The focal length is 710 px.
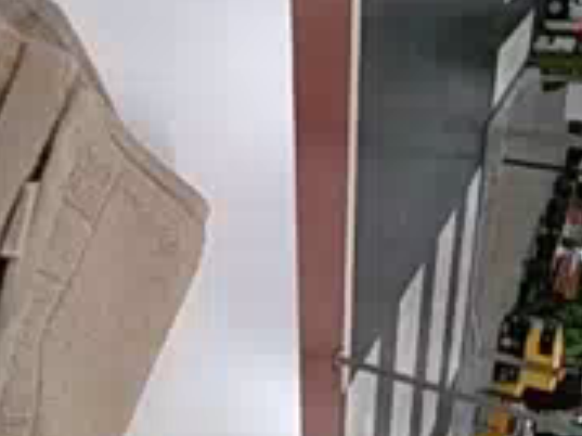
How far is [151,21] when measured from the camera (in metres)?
0.37

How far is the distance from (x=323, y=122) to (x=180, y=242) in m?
2.62

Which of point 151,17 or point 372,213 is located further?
point 372,213

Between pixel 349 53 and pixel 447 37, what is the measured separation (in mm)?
1738

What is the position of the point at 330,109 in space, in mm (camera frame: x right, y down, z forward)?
(152, -456, 2978)

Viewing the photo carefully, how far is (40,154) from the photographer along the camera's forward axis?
0.897 ft

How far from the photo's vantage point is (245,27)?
1.533 ft

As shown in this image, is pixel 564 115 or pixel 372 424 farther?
pixel 564 115

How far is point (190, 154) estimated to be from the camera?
435 millimetres

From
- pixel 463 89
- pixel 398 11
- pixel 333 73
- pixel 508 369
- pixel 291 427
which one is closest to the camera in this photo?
pixel 291 427

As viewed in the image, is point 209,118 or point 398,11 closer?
point 209,118

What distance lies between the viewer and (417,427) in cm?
568.5

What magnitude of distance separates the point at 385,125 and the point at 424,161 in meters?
0.97

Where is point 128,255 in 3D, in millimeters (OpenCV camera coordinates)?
(-81, 19, 343)

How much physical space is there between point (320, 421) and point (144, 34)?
3.53m

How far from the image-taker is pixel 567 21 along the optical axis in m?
8.77

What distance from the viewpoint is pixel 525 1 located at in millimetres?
7275

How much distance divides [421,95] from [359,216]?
1.06m

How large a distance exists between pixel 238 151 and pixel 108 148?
193mm

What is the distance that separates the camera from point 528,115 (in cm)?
800.3

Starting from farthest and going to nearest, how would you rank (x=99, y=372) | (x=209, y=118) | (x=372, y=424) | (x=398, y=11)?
(x=372, y=424), (x=398, y=11), (x=209, y=118), (x=99, y=372)

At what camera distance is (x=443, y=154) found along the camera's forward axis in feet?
16.41

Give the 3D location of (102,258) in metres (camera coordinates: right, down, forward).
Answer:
(-0.090, 0.019, 0.326)
